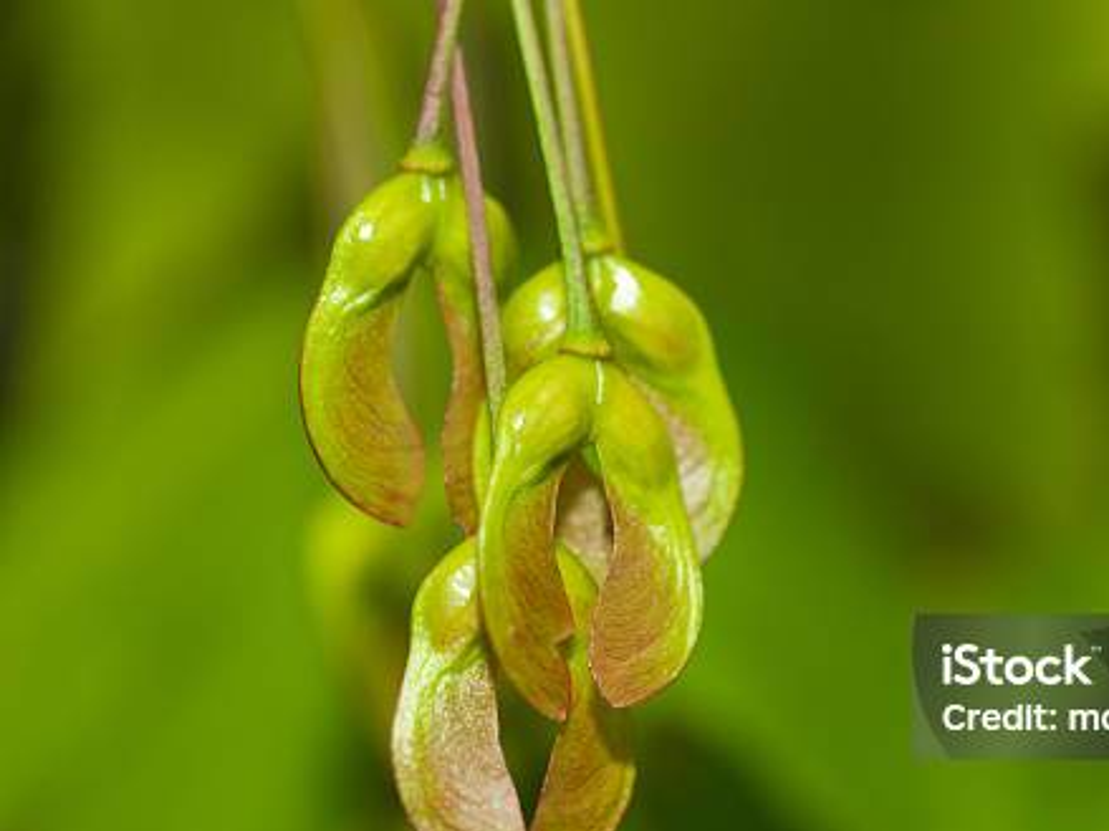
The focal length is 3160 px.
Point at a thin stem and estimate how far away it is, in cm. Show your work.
Position in the image: (478, 246)
Endpoints: (458, 49), (493, 423)
Apparent span = √((493 − 458)² + (423 − 49)²) = 376 px
True span ≈ 2.1 cm
Depth = focal length × true span ÷ apparent span = 3160 × 2.1 ÷ 376 = 17.6 cm
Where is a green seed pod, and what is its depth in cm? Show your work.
Position in the image: (362, 342)
Endpoints: (372, 514), (428, 145)
Apparent span = √((428 − 372)² + (514 − 145)²) = 373 px
True span ≈ 2.1 cm
Depth = focal length × true span ÷ apparent span = 3160 × 2.1 ÷ 373 = 17.8 cm
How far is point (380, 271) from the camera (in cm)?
17.8
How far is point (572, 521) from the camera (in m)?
0.183
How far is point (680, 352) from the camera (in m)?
0.182
